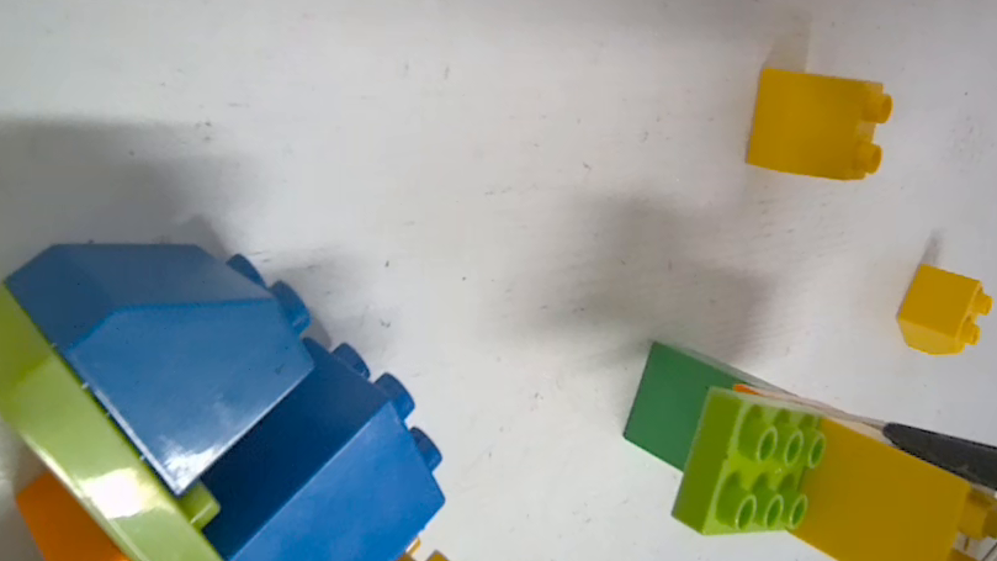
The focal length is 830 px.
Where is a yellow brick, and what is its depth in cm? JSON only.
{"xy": [883, 512], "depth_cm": 22.2}
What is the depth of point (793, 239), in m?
0.324
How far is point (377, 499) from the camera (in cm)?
16.0
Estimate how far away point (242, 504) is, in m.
0.147
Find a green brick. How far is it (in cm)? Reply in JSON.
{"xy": [666, 401], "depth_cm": 26.7}
